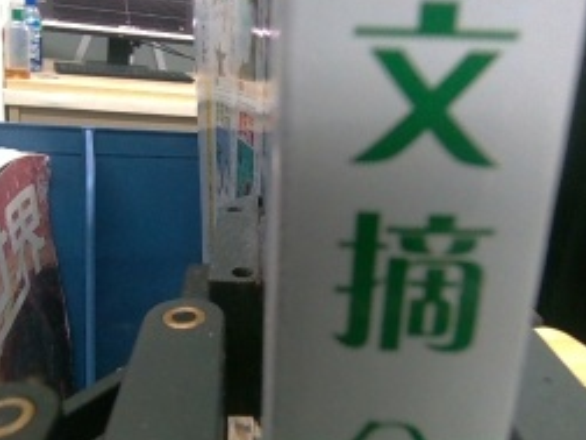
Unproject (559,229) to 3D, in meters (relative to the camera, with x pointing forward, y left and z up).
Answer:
(1.658, -0.838, -0.028)

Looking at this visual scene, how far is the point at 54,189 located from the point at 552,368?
22.4 centimetres

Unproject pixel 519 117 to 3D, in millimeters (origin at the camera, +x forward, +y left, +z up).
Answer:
(41, -18, 8)

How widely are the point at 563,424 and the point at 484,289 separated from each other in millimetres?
25

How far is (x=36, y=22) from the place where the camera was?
1.307 metres

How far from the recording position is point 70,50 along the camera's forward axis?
5.786 feet

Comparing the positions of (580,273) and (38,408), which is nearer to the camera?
(38,408)

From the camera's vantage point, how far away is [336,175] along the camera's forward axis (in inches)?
1.68

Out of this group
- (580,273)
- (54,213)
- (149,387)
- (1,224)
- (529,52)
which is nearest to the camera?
(529,52)

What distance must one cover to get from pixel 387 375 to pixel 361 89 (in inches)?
1.06

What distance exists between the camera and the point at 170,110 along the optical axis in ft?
4.567

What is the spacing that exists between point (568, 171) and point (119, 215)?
1656mm

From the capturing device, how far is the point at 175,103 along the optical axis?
1.389 meters

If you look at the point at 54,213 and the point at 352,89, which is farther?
the point at 54,213

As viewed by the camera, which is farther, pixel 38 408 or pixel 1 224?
pixel 1 224

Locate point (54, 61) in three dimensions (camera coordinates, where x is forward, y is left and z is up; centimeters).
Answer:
(158.8, 78.4, 52.0)

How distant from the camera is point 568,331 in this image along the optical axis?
5.454 ft

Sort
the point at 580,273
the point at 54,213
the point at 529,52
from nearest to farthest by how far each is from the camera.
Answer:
the point at 529,52
the point at 54,213
the point at 580,273

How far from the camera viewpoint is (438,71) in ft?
0.132

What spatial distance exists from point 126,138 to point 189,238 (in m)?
0.064

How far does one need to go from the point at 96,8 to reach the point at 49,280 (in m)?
1.648

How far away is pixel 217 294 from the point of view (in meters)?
0.084

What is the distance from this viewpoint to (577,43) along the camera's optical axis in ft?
0.129
